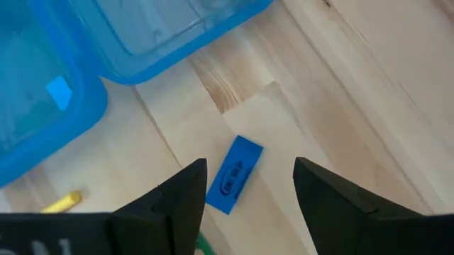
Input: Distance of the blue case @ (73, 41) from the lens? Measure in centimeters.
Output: Roughly 15.0 cm from the viewpoint.
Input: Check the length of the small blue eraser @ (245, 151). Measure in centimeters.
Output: Approximately 5.1 cm.
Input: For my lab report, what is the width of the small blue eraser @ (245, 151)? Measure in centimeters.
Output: That'd be about 1.8 cm.
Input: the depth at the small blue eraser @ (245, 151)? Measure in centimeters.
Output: Approximately 15.4 cm.
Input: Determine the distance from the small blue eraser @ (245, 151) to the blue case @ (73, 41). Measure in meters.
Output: That's roughly 0.136 m.
